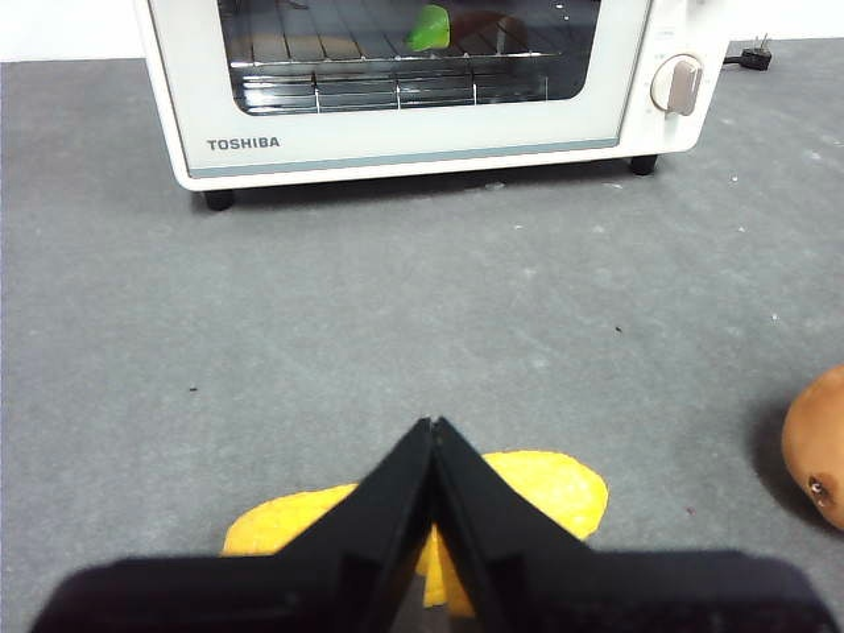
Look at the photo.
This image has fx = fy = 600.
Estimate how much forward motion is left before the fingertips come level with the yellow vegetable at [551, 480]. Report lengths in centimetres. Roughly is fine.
7
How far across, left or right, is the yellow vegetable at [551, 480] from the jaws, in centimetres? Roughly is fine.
right: 4
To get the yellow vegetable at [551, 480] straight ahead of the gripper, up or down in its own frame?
down
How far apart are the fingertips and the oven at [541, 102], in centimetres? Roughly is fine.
33
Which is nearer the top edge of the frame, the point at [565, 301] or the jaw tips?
the point at [565, 301]
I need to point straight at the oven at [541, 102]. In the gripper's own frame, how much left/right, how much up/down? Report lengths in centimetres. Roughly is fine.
right: 7, up: 7
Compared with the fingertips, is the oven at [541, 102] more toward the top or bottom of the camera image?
top
